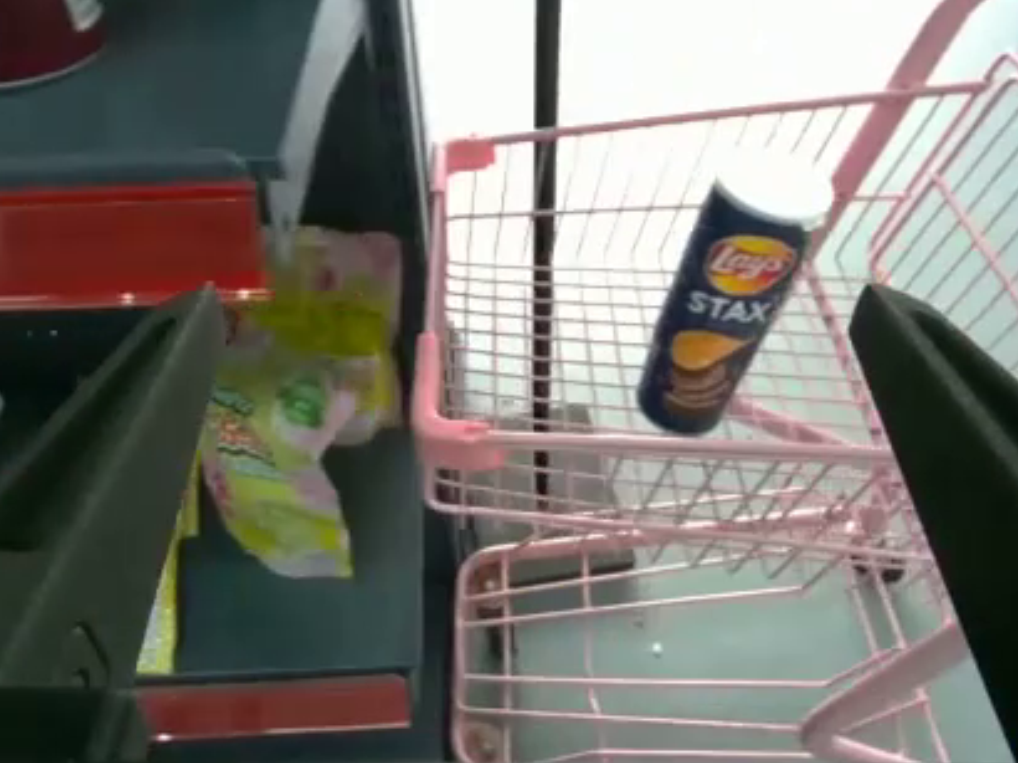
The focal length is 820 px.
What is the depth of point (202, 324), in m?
0.116
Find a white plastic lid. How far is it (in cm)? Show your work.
Location: (775, 182)
Opposite edges: (719, 173), (830, 198)
Size in pixels = √((830 - 719)² + (198 - 173)²) = 114 px
Real size ≈ 6.3 cm
Depth = focal length · real size / size in pixels = 820 · 6.3 / 114 = 45.3 cm
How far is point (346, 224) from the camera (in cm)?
63.7
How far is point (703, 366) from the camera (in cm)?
54.0
